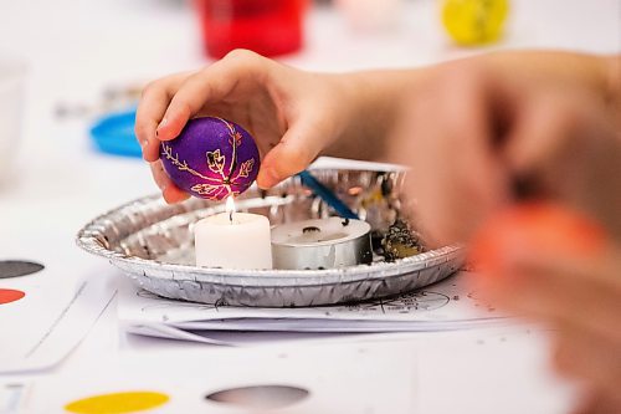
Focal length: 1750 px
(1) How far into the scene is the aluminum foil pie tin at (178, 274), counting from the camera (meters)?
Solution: 0.695
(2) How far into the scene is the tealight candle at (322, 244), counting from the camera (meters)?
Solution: 0.718
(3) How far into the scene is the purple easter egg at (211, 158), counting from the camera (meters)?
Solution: 0.718
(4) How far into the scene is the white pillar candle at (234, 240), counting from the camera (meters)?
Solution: 0.713
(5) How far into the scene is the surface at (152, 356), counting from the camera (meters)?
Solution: 0.678
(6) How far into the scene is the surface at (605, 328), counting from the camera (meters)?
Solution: 0.504
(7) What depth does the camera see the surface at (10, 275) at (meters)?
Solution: 0.775
